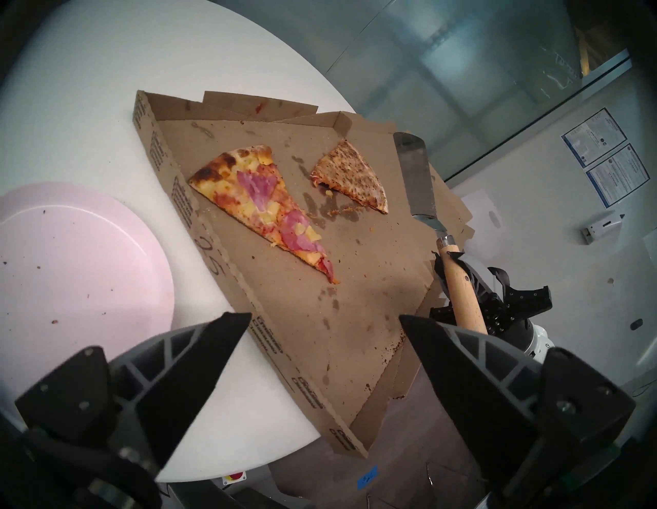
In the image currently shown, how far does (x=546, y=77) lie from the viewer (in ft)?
3.36

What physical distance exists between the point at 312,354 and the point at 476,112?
5.063 feet

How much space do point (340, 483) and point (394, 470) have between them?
1.227ft

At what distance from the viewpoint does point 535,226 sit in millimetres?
1461

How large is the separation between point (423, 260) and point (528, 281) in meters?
1.53

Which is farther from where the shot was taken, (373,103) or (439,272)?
(373,103)

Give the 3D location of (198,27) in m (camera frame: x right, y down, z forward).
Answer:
(-0.256, -0.451, 0.401)

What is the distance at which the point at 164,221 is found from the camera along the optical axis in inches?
8.89

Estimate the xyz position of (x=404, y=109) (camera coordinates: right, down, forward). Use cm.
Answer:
(36.5, -67.7, 111.7)

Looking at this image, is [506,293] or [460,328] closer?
[460,328]

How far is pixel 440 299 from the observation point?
462 millimetres

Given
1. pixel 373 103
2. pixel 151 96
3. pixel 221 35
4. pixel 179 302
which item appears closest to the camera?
pixel 179 302

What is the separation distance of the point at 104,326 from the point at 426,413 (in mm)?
1802

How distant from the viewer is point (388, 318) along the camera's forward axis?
0.38 meters

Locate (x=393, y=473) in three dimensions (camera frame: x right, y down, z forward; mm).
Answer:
(341, 1136, 1108)

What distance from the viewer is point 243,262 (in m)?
0.26

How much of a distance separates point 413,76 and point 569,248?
1429mm

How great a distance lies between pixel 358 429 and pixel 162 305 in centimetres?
22.9

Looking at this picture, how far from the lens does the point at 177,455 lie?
15.1cm

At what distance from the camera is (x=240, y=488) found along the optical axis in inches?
25.16

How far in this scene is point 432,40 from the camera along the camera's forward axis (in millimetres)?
813

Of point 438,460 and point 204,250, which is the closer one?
point 204,250

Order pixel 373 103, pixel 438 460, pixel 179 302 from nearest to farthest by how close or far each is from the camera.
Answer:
pixel 179 302
pixel 373 103
pixel 438 460
